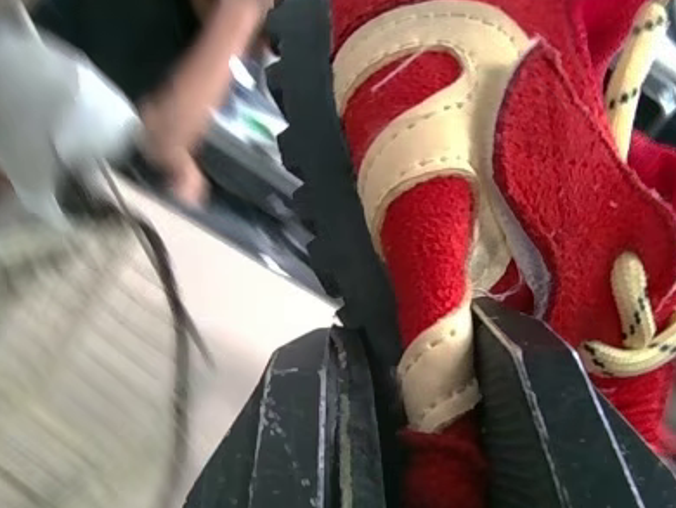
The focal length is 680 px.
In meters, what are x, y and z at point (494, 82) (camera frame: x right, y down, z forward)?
(0.023, -0.025, 0.101)

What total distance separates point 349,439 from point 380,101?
2.11 inches

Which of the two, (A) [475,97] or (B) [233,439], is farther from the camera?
(A) [475,97]

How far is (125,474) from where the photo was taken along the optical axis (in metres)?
0.344

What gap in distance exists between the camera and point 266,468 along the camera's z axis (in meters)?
0.062

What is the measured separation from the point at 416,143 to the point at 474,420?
39 millimetres

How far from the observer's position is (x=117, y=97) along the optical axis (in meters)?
0.240

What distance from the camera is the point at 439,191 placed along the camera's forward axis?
0.307 feet

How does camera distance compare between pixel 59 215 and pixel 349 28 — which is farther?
pixel 59 215

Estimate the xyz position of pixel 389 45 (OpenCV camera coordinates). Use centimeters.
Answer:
(0.8, -3.2, 10.6)

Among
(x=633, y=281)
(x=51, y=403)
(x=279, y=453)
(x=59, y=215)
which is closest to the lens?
(x=279, y=453)

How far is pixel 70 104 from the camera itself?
22.7cm

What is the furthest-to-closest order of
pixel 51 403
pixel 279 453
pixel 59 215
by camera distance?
pixel 51 403, pixel 59 215, pixel 279 453

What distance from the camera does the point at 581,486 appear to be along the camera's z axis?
0.059 meters

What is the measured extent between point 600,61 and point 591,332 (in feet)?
0.148

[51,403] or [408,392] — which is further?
[51,403]

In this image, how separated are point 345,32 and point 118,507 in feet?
0.927

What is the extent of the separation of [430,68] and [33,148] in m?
0.162

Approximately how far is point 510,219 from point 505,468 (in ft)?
0.130

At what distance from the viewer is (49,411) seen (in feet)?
1.138

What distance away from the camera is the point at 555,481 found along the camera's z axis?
0.195ft

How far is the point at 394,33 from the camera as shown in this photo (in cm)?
10.7

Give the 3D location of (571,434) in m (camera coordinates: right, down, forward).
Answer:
(0.022, 0.017, 0.063)
